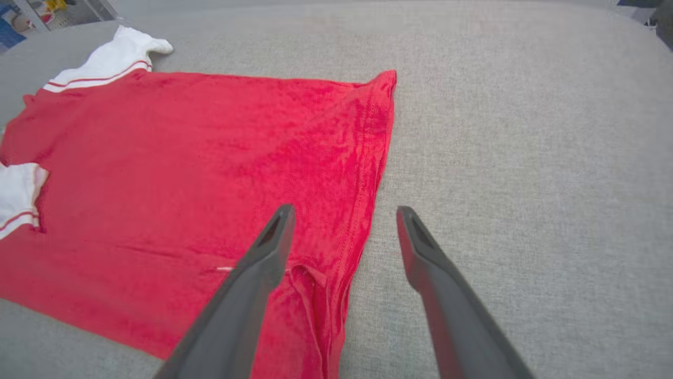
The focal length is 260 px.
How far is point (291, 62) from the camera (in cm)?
27.7
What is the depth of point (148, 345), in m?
0.176
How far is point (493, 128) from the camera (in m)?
0.210
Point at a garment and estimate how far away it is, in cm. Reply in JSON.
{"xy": [210, 157], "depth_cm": 22.7}
